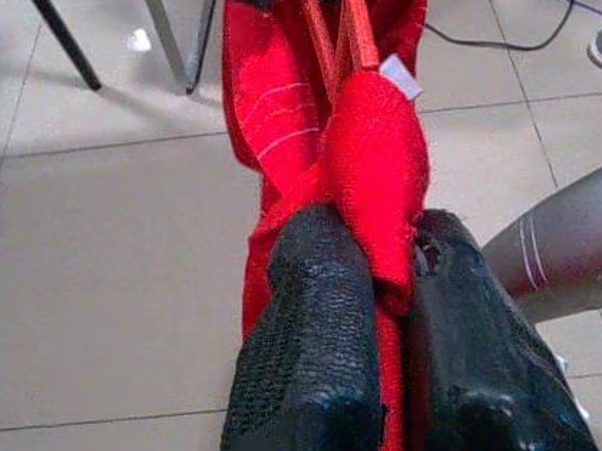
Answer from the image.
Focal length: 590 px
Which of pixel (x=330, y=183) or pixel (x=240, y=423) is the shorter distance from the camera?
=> pixel (x=240, y=423)
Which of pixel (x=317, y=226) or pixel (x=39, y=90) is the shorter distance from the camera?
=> pixel (x=317, y=226)
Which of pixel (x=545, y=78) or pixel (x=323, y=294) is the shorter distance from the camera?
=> pixel (x=323, y=294)
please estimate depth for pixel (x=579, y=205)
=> approx. 380 millimeters
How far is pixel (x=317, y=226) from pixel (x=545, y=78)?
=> approx. 1251 millimeters
